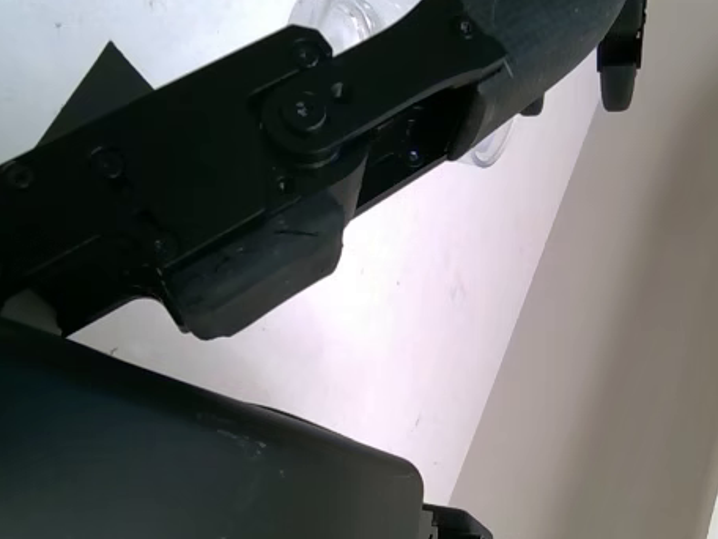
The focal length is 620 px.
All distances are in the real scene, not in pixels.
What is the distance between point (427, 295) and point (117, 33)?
295 mm

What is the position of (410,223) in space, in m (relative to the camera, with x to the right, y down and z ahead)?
(0.033, -0.030, 0.402)

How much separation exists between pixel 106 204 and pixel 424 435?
1.523 feet

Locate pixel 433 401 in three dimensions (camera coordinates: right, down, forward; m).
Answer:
(0.062, 0.109, 0.507)

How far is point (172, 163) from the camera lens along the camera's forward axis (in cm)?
7.7

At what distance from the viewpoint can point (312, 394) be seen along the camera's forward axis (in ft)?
1.121

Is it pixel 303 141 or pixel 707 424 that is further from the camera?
pixel 707 424

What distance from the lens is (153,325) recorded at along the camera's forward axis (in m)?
0.229

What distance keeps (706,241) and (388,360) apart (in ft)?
1.726

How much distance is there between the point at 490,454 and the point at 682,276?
1.068 feet

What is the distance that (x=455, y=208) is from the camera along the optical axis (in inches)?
18.11

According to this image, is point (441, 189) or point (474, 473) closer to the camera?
point (441, 189)

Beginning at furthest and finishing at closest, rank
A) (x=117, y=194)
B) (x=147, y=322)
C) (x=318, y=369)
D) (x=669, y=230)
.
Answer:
(x=669, y=230), (x=318, y=369), (x=147, y=322), (x=117, y=194)

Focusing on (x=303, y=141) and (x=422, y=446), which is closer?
(x=303, y=141)

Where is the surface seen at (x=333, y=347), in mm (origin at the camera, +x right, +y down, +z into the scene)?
(-14, 44, 351)

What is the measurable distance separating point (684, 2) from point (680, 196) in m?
0.274

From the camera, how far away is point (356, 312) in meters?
0.364

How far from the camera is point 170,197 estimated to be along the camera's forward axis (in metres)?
0.076

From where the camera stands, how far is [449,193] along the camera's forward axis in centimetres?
44.6

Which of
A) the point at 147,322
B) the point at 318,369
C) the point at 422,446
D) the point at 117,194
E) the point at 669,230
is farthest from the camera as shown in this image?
the point at 669,230

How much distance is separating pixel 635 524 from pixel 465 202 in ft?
1.402

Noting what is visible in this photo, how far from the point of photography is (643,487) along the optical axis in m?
0.655

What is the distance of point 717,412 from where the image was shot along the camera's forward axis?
67.2 centimetres
